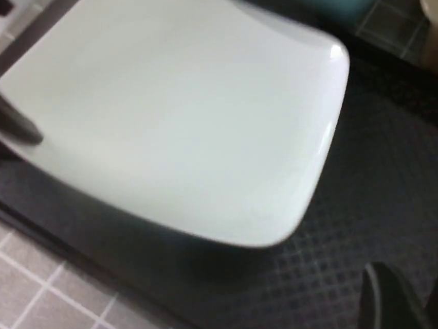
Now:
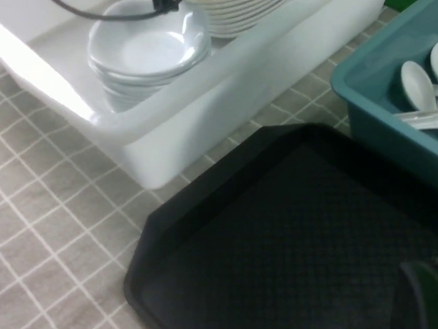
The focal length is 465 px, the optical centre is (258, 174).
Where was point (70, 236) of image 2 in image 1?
out of view
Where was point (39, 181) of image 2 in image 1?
out of view
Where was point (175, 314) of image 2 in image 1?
[30, 194]
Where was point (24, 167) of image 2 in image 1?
out of view
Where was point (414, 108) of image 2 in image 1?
out of view
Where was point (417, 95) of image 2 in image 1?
out of view
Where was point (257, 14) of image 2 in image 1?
out of view
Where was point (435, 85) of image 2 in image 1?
out of view
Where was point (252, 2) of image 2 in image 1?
out of view
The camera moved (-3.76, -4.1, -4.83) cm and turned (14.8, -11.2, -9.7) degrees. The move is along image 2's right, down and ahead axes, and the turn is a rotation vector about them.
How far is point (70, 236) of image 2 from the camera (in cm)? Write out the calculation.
Match in image 1: out of view, so can't triangulate
Depth by eye: about 48.6 cm
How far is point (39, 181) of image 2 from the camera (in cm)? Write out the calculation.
Match in image 1: out of view, so can't triangulate
Depth by eye: about 52.7 cm
